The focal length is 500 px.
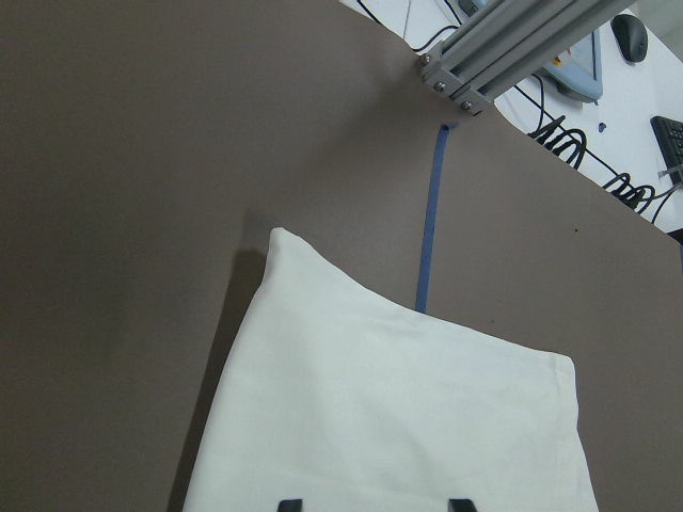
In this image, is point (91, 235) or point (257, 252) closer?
point (91, 235)

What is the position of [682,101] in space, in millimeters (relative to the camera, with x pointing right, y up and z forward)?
(770, 356, 1115)

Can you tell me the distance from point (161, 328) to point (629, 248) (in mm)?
509

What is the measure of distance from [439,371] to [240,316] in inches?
5.92

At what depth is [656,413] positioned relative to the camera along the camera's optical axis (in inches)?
19.19

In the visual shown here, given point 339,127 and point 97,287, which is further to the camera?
point 339,127

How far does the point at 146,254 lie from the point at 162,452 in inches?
3.97

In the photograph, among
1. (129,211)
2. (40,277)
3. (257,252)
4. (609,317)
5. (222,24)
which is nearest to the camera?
(40,277)

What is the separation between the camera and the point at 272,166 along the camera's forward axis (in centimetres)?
32.5

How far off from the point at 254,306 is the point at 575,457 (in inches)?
11.54

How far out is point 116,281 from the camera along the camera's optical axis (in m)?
0.252

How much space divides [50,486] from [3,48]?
0.218 metres

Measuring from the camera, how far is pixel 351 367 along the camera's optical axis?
312 mm

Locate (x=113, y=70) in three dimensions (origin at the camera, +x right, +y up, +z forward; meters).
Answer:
(-0.131, 0.108, 0.285)

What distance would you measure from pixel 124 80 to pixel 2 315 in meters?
0.146

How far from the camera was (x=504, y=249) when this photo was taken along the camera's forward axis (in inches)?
16.98

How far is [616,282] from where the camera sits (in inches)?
20.36

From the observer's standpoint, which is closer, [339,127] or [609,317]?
[339,127]

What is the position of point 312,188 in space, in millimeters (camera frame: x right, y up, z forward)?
(-20, 48, 337)

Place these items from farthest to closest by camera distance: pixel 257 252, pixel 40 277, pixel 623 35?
pixel 623 35
pixel 257 252
pixel 40 277

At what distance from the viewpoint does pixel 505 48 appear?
1.269 feet

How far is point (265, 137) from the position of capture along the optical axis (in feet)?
1.078

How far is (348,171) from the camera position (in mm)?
359
